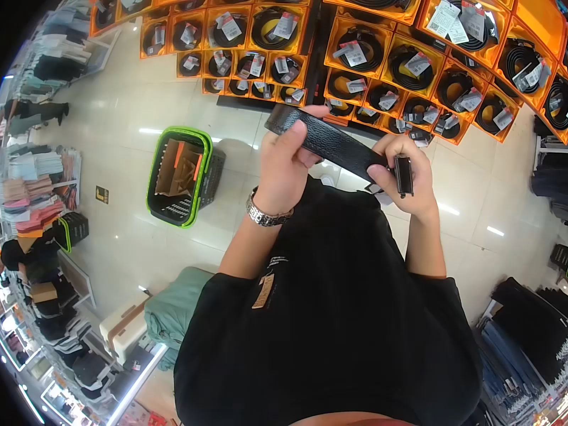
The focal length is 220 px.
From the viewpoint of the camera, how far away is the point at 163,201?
1240 mm

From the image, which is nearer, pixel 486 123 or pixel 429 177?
pixel 429 177

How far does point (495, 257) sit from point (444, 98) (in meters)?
1.814

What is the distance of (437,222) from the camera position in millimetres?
265

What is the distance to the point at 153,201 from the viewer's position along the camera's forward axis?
3.780 feet

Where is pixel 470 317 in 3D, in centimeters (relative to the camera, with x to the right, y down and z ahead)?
(189.3, 107.5, 143.9)

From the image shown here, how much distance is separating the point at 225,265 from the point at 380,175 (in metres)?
0.285

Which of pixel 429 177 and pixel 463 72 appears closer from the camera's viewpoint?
pixel 429 177

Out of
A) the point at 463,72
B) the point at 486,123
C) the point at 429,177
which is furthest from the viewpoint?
the point at 486,123

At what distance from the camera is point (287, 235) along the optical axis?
36.3cm

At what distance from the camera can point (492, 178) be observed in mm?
1100

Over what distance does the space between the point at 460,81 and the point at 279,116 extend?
1.888ft

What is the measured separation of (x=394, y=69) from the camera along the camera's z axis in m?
0.427

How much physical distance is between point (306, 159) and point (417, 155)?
12.6 centimetres

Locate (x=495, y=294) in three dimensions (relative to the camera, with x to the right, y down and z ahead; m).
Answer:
(2.095, 0.814, 1.290)

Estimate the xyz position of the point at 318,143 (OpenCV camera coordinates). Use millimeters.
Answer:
(35, -73, 219)

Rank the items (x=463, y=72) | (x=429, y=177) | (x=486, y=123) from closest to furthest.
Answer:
1. (x=429, y=177)
2. (x=463, y=72)
3. (x=486, y=123)

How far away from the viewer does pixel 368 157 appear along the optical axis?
22.8cm

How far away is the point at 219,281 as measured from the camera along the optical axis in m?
0.350

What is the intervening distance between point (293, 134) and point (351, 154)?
68mm

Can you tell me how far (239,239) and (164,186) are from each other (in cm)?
96.0

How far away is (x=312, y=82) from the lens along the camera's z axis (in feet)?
3.190
